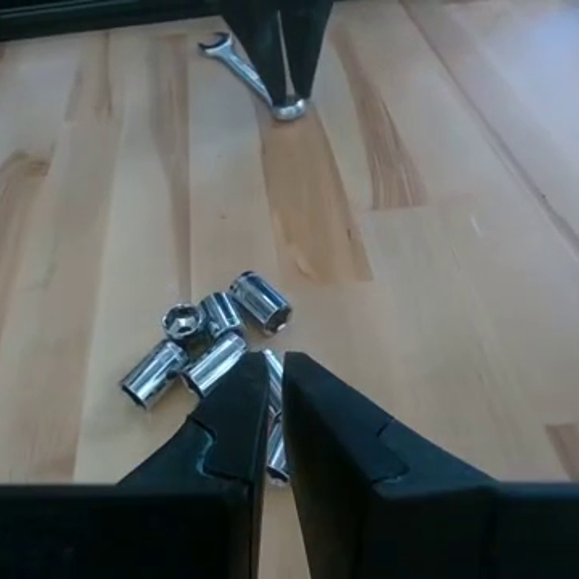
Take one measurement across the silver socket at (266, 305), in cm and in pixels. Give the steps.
Real size ~ 3.0 cm
Edge pixels: (240, 275), (284, 327)
Size in the image = sqrt((284 - 240)**2 + (327 - 275)**2) = 68 px
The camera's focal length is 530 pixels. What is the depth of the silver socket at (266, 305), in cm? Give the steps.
Distance from the camera = focal length * real size / size in the image = 530 * 3.0 / 68 = 23.4 cm
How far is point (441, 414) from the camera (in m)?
0.200
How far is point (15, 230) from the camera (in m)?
0.293
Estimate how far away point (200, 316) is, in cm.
22.2
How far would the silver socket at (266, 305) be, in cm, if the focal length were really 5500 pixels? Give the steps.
Distance from the camera = focal length * real size / size in the image = 5500 * 3.0 / 68 = 242.6 cm
